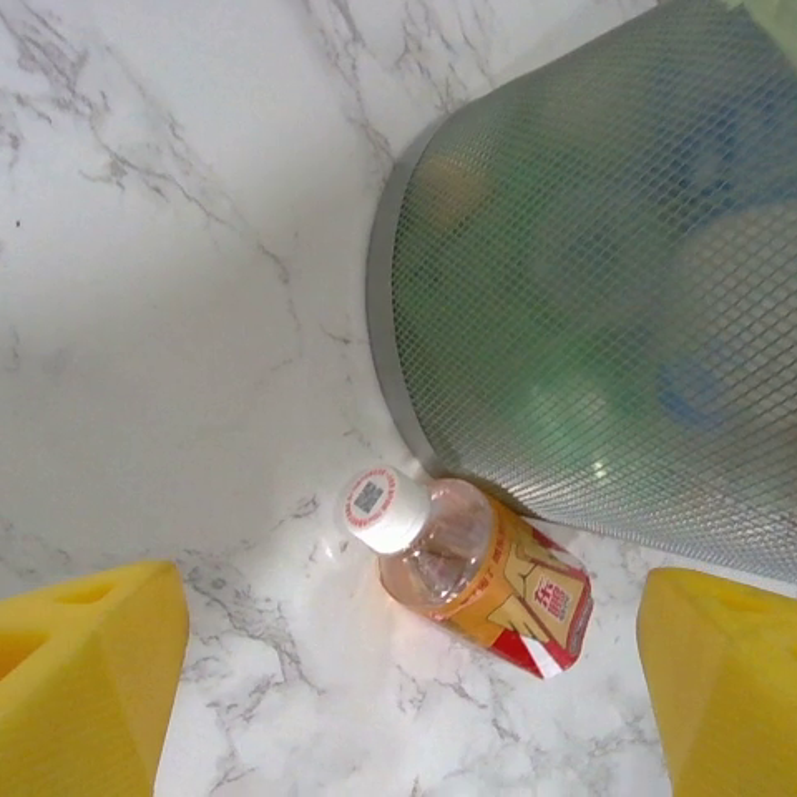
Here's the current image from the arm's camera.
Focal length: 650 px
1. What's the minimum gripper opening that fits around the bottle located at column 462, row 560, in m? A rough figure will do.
I'd say 0.05 meters.
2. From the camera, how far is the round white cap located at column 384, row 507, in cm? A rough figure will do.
The round white cap located at column 384, row 507 sits about 24 centimeters away.
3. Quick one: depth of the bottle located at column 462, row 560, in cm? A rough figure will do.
Depth: 25 centimeters.
